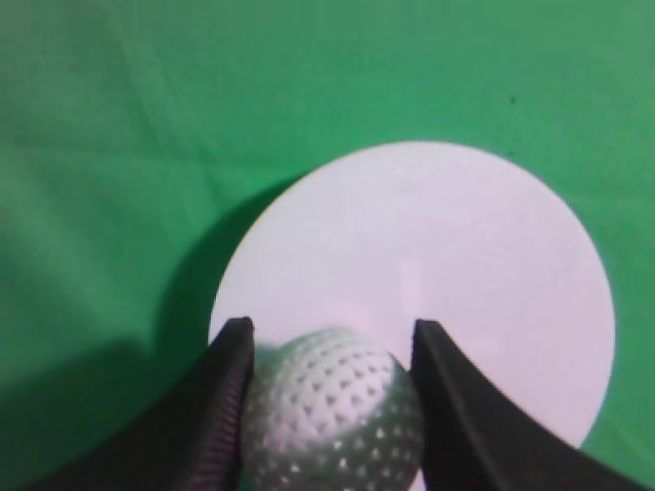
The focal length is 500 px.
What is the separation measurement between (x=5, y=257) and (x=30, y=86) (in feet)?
0.19

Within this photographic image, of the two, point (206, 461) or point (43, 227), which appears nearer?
point (206, 461)

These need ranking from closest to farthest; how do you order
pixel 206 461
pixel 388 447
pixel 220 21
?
1. pixel 206 461
2. pixel 388 447
3. pixel 220 21

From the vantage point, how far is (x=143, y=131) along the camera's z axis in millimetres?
165

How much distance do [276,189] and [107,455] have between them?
0.348ft

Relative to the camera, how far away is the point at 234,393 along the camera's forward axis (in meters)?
0.09

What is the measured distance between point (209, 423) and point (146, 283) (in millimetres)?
103

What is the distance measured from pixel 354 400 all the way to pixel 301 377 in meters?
0.01

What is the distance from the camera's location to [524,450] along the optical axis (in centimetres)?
7.1

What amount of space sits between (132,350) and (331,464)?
0.344 feet

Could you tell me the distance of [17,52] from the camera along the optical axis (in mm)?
168

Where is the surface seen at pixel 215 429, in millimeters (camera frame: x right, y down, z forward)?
(-17, 29, 76)

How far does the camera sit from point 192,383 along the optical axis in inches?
3.43

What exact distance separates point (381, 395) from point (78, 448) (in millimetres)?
130

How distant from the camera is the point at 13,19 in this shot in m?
0.17

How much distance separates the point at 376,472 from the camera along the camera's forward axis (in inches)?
3.56

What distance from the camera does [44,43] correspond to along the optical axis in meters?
0.17

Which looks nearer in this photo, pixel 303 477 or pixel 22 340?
pixel 303 477

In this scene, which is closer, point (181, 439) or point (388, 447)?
point (181, 439)

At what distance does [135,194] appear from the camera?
16.6 cm

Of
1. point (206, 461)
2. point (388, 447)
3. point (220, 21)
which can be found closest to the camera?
point (206, 461)

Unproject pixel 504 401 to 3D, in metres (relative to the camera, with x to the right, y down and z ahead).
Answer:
(0.029, 0.028, 0.085)

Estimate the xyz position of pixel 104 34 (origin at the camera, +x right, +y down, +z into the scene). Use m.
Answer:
(-0.073, -0.064, 0.165)
